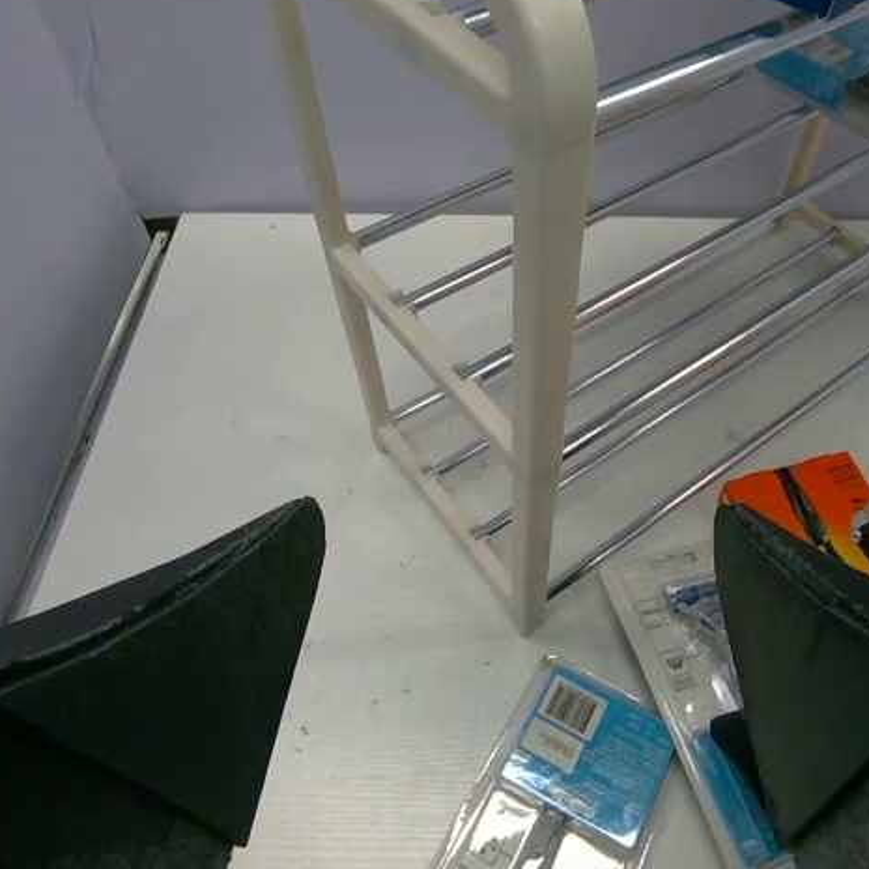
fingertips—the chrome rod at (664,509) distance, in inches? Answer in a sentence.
Right now, the chrome rod at (664,509) is 15.1 inches from the gripper tips.
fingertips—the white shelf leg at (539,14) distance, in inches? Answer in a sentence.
Right now, the white shelf leg at (539,14) is 4.4 inches from the gripper tips.
